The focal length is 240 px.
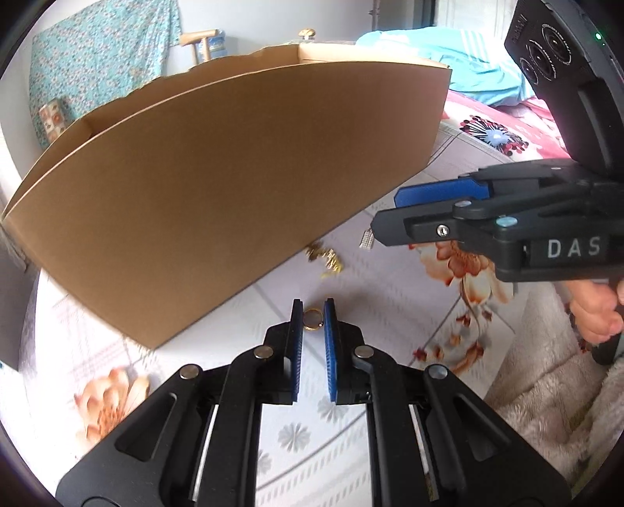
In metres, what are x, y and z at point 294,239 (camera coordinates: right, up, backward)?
(-0.012, 0.005, -0.149)

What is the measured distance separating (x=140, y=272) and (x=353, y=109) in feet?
0.425

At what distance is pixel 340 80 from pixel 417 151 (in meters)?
0.133

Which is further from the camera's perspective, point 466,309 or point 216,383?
point 466,309

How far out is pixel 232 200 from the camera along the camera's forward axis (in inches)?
3.90

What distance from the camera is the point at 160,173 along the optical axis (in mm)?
70

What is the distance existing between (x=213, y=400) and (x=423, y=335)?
0.373 ft

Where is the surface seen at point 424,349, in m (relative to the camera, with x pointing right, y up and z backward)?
(0.062, -0.057, -0.117)

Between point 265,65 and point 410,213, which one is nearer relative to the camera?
point 410,213

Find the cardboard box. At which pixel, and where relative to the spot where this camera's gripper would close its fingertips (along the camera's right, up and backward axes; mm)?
(234,187), offset (-34, 61, 35)

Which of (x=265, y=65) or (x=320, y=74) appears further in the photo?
(x=265, y=65)

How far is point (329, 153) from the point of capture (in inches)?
4.73

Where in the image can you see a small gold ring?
[312,325]

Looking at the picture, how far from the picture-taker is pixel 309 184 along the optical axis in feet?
0.414

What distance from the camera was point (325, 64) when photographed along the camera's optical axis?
0.080 metres

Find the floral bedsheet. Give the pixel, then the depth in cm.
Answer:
[390, 312], 13.3 cm

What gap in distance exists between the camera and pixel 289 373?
73 mm

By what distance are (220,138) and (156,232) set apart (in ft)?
0.149

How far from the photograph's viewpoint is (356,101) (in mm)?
105

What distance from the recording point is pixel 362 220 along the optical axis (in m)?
0.180
